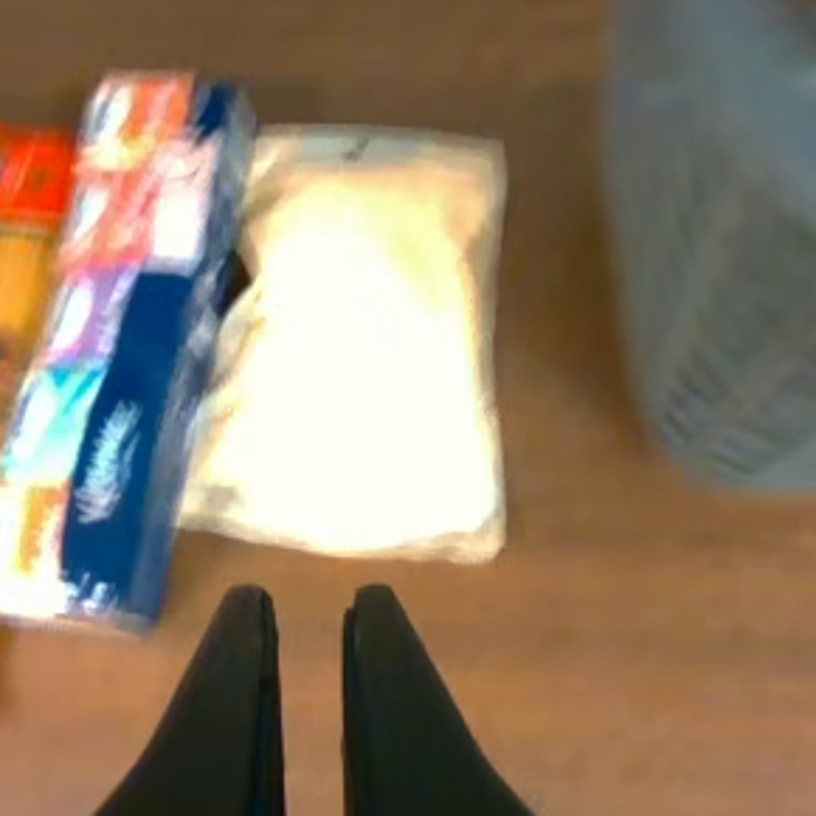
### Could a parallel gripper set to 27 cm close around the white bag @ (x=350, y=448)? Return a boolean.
true

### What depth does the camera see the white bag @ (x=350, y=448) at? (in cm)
42.2

